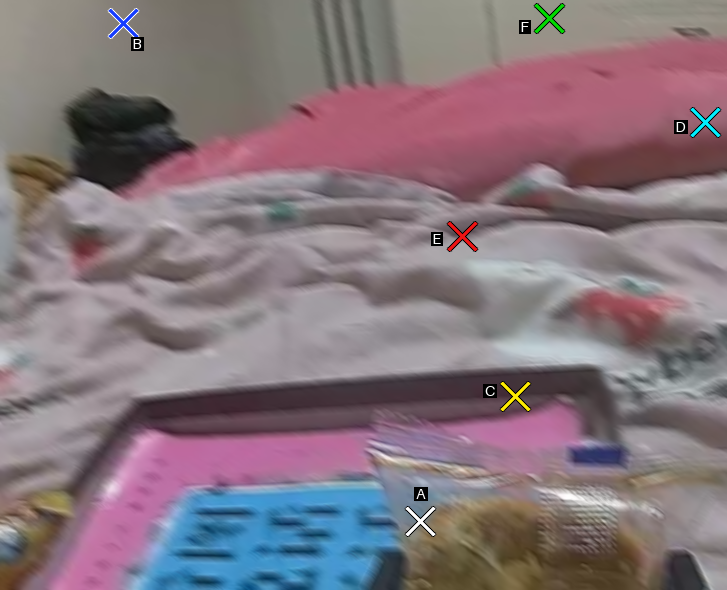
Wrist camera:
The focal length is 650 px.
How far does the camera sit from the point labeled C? 33.9 centimeters, roughly.
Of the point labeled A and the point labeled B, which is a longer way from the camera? The point labeled B is farther.
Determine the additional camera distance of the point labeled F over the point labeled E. 177.4 centimeters behind.
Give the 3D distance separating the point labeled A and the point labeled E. It's about 49.9 centimeters.
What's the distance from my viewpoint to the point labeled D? I'd say 65.6 centimeters.
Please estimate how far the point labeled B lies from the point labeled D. Looks like 248.2 centimeters.
